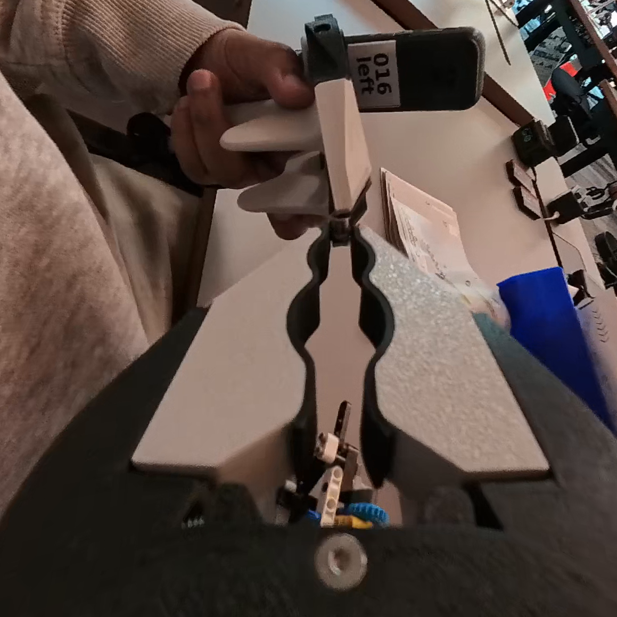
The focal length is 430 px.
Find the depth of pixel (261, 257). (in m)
Pixel (261, 257) sits about 0.329 metres away.

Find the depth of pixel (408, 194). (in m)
Pixel (408, 194) sits about 0.476 metres away.

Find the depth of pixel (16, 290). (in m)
Pixel (16, 290) sits about 0.124 metres away.

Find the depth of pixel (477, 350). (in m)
Pixel (477, 350) sits about 0.083 metres away.

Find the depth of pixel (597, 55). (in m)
Pixel (597, 55) sits about 2.049 metres away.

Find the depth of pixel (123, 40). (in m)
Pixel (123, 40) sits about 0.244 metres away.

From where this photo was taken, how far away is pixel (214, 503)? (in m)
Maybe 0.064 metres.

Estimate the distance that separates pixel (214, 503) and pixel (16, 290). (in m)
~0.095 metres

